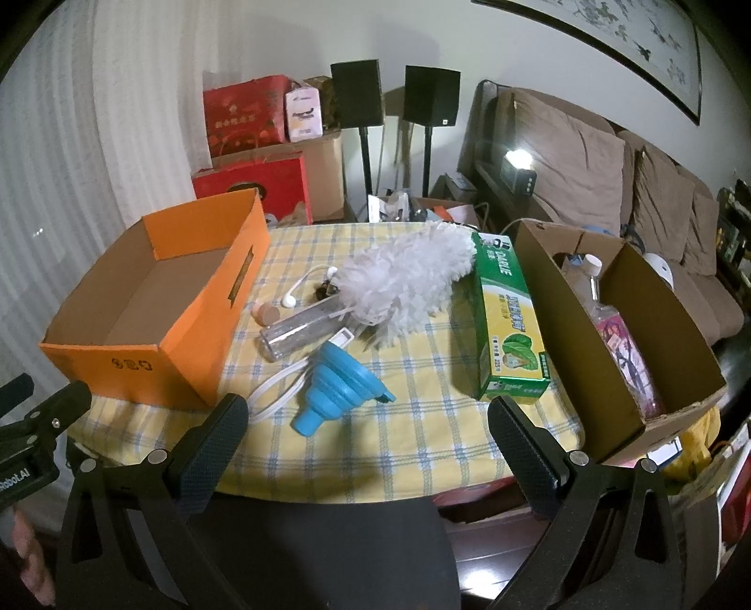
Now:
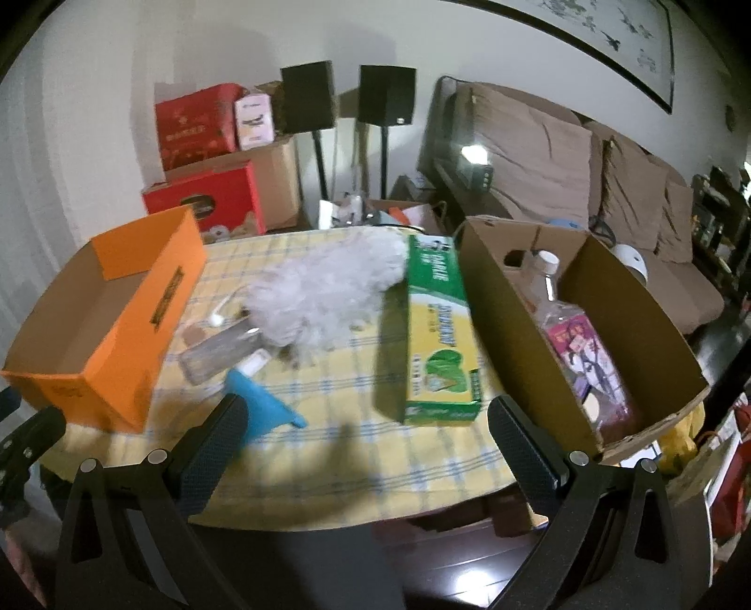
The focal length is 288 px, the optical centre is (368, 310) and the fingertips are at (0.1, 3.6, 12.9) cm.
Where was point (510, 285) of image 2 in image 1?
[566, 282]
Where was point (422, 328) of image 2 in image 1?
[496, 314]
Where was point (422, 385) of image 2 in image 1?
[501, 363]
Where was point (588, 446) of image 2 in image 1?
[630, 423]
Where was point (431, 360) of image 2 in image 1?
[507, 342]
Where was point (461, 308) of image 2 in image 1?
[525, 299]
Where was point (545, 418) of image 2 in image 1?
[591, 400]
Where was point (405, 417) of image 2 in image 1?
[484, 392]
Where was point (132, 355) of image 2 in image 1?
[209, 330]
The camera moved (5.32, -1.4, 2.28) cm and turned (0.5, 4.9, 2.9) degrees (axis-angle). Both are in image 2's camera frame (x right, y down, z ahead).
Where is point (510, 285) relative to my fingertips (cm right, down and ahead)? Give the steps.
Same point in image 1: (566, 282)
Lens distortion: too large to triangulate
Estimated depth: about 25.4 cm
Right of the camera: about 13.8 cm
Down from the camera: about -2.4 cm
Offset = (right, down, depth) - fingertips = (13.8, -2.4, 25.4) - (0.1, 3.6, 12.9) = (13.7, -6.0, 12.5) cm
Between the fingers? no
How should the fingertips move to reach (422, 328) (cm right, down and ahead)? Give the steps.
Same point in image 1: (496, 314)
Lens distortion: too large to triangulate
Estimated depth: about 23.4 cm
Right of the camera = (x - centre x) * depth / focal length = (422 - 368) * 23.4 / 288 = 4.4 cm
Down from the camera = (y - centre y) * depth / focal length = (328 - 310) * 23.4 / 288 = 1.5 cm
Offset = (right, down, depth) - fingertips = (4.4, 1.5, 23.4) - (0.1, 3.6, 12.9) = (4.3, -2.1, 10.5) cm
Between the fingers? no
